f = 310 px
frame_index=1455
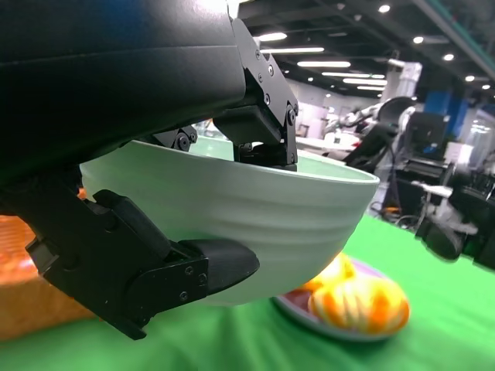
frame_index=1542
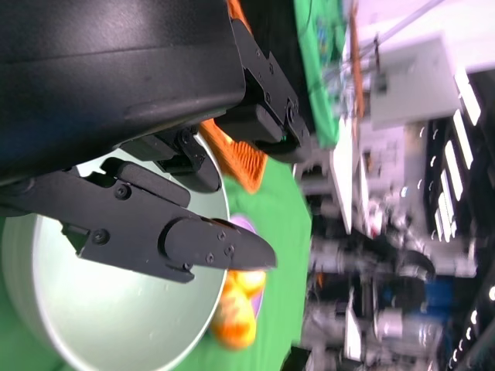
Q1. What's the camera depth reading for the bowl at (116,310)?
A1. 25.4 cm.

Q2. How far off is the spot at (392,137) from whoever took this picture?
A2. 479.3 cm.

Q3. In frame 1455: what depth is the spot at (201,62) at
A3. 6.3 cm.

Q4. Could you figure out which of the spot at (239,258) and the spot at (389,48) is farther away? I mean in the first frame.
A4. The spot at (389,48).

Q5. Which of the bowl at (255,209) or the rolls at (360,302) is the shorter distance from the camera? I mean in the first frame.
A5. The bowl.

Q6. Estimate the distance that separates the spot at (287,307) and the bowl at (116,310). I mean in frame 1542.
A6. 55.7 cm.

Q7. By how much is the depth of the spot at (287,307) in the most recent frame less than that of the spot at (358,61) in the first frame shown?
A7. 500.9 cm.

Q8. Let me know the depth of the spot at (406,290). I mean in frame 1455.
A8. 48.0 cm.

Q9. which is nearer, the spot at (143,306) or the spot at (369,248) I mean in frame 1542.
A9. The spot at (143,306).

